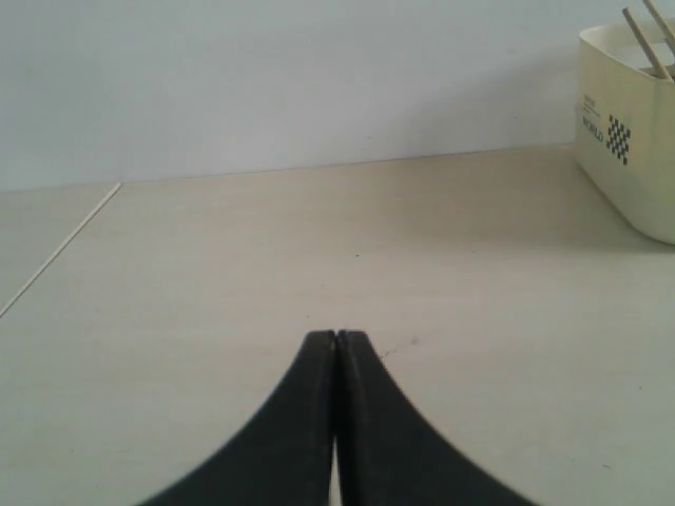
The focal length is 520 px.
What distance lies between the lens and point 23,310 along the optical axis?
0.493m

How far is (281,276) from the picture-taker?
48.5 centimetres

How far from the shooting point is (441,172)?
2.063 ft

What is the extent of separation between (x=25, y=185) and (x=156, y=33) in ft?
1.020

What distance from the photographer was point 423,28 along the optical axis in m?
0.586

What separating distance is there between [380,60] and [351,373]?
1.848ft

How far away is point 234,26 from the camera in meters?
0.599

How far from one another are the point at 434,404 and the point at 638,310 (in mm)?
177

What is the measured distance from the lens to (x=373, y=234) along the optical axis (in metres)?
0.527

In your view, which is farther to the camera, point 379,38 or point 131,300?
point 379,38

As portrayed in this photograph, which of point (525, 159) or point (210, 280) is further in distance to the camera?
point (525, 159)

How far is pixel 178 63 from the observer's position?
628mm

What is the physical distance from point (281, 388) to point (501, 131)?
0.616 meters

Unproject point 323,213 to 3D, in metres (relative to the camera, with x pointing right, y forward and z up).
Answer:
(-0.014, 0.580, 0.018)

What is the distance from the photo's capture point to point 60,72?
644mm

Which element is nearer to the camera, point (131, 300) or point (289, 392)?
point (289, 392)

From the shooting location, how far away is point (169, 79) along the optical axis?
64.0cm

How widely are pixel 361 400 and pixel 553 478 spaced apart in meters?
0.255

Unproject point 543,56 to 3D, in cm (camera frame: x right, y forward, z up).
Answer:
(23.6, 59.4, 19.7)

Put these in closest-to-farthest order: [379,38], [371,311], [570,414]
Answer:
[570,414], [371,311], [379,38]

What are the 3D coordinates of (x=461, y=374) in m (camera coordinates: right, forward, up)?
(0.086, 0.357, -0.099)

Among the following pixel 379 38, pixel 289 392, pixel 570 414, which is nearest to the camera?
pixel 289 392

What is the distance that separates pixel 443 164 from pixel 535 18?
188 millimetres
